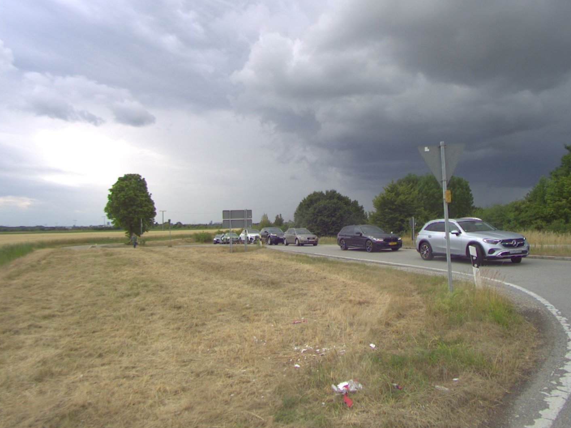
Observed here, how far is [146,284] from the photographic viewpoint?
11800 mm

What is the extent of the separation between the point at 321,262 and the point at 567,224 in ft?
93.1

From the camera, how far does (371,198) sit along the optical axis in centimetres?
4512

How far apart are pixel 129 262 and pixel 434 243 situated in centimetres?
1404

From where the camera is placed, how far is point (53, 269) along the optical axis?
1717 cm

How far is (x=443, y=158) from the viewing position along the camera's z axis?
670 centimetres

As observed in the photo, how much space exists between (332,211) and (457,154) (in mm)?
53344

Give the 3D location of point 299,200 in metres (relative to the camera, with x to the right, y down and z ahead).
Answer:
(2.61, -2.38, 72.31)

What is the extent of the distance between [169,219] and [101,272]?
81.0 ft

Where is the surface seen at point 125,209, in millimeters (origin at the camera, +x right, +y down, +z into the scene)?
(-18439, -434, 46790)

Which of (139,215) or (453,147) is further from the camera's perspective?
(139,215)

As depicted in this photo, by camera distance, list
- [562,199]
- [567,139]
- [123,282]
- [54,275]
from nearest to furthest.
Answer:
[123,282], [54,275], [562,199], [567,139]

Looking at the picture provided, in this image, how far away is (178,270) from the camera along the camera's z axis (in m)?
16.1

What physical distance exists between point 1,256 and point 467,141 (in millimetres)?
24839

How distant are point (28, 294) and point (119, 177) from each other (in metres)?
40.8

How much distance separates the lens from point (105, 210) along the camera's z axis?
53862mm

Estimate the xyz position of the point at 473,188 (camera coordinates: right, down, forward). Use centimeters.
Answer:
(2220, -292, 4683)

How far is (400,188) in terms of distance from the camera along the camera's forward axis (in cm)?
4416

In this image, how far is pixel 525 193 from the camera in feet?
139

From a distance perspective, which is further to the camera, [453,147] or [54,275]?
[54,275]

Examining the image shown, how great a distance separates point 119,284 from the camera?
1228cm

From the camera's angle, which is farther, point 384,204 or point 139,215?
point 139,215

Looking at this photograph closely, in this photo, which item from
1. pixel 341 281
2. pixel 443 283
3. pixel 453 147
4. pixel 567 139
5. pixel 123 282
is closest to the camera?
pixel 453 147
